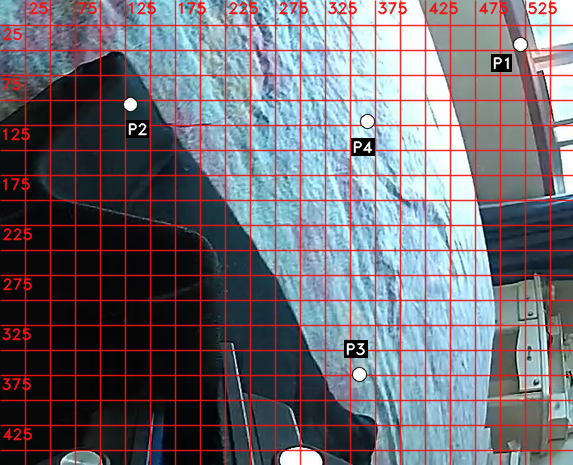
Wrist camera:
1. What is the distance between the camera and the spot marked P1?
Along the camera's viewing axis, the spot marked P1 is 116.1 inches out.
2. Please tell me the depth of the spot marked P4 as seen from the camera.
Relative to the camera, the spot marked P4 sits at a depth of 24.2 inches.
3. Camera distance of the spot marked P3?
The camera's distance to the spot marked P3 comes out to 17.6 inches.
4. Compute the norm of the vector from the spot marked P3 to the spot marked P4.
As the crow flies, the spot marked P3 to the spot marked P4 is 12.1 inches.
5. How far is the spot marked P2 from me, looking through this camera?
Looking through the camera, the spot marked P2 is about 7.3 inches away.
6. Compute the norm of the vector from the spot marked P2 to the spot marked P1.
The spot marked P2 and the spot marked P1 are 132.8 inches apart.
